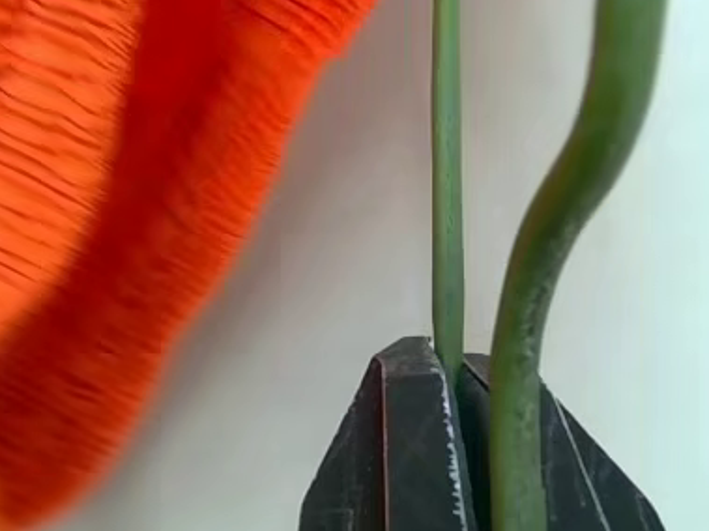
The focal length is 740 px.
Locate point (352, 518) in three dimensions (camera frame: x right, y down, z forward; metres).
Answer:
(0.000, 0.022, 0.063)

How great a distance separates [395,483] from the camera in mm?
64

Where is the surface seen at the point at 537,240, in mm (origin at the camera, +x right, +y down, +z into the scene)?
(16, -2, 62)

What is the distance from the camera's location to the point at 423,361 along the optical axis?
7.9 centimetres

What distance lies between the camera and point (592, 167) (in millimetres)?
63

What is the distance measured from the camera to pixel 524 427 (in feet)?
0.214

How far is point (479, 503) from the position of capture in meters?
0.066

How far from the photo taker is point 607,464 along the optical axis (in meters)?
0.066

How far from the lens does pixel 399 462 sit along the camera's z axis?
0.215 ft

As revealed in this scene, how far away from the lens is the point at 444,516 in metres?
0.061

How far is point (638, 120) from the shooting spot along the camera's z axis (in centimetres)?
6.2

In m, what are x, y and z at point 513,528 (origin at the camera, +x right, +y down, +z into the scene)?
(0.013, 0.022, 0.060)
